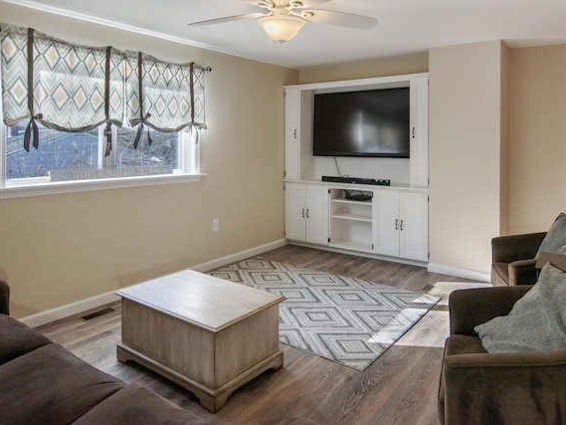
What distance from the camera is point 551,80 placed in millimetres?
4190

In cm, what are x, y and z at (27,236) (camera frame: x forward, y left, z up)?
(316, 182, -17)

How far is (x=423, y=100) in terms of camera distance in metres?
4.55

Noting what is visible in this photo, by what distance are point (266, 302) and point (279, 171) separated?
3233 mm

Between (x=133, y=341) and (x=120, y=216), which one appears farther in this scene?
(x=120, y=216)

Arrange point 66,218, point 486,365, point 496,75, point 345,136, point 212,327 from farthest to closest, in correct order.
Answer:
point 345,136 > point 496,75 > point 66,218 > point 212,327 > point 486,365

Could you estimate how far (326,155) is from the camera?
5488mm

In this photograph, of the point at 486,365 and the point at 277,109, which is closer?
the point at 486,365

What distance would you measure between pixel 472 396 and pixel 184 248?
3356 mm

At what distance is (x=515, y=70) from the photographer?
4.35 m

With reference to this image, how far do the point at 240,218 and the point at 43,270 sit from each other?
7.26ft

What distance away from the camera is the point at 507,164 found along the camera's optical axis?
4423 mm

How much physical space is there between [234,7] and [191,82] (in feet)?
4.16

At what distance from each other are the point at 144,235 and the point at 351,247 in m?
2.42

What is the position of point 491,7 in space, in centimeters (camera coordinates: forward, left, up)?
(307, -144, 141)

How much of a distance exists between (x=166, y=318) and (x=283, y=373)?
29.5 inches

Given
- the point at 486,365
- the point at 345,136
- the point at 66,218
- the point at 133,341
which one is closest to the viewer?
the point at 486,365

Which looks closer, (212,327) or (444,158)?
(212,327)

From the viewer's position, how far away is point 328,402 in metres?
2.30

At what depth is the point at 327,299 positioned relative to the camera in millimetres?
3791

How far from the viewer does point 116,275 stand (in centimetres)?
378

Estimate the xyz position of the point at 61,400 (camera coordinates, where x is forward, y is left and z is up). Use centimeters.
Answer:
(151, 76, -64)

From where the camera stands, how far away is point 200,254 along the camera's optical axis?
4.57 metres
